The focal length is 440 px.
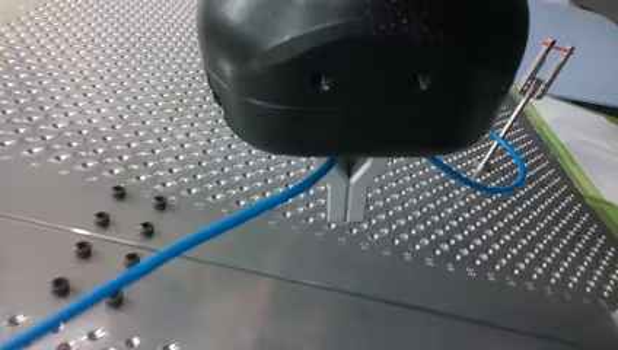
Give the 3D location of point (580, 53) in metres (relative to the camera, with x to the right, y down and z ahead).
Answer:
(0.693, -0.352, 1.152)

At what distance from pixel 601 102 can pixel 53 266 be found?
1.13m

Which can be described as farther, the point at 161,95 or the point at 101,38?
the point at 101,38

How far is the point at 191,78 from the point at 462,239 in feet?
1.13

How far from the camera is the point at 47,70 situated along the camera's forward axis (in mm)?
429

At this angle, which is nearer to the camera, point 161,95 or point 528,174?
point 161,95

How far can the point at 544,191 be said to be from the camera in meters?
0.57

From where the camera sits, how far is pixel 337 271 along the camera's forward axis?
337 mm

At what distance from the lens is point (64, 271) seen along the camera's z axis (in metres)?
0.27

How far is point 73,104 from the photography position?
400mm

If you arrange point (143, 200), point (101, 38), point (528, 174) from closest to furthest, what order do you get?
point (143, 200) < point (101, 38) < point (528, 174)

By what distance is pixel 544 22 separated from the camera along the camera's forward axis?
1.24 m

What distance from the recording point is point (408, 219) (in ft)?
1.39

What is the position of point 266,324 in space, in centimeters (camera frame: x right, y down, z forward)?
(-3.0, 8.6, 28.0)

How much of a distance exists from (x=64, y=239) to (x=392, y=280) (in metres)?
0.23

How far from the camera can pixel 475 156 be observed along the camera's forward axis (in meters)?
0.59

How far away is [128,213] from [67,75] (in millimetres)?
205
